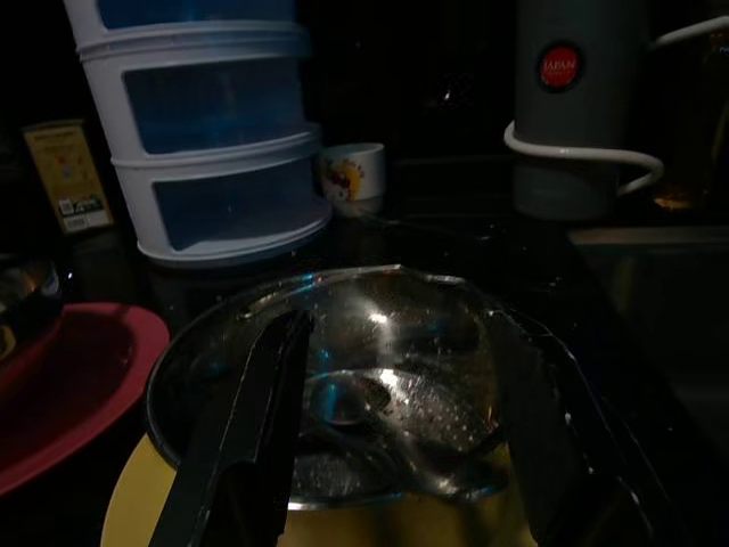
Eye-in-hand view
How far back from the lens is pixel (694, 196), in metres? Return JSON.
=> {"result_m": 0.516}
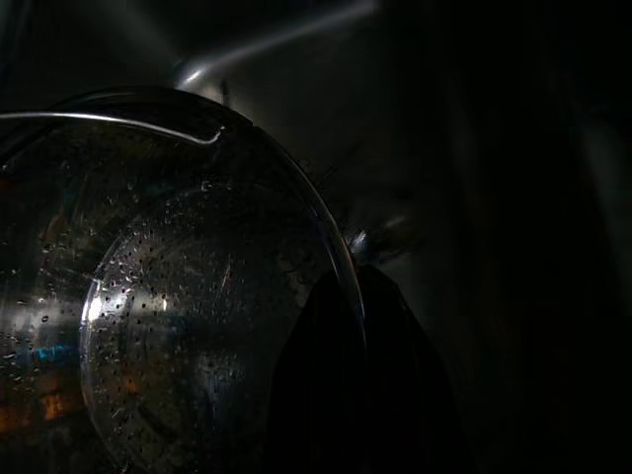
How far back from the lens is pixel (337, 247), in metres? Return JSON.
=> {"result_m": 0.084}
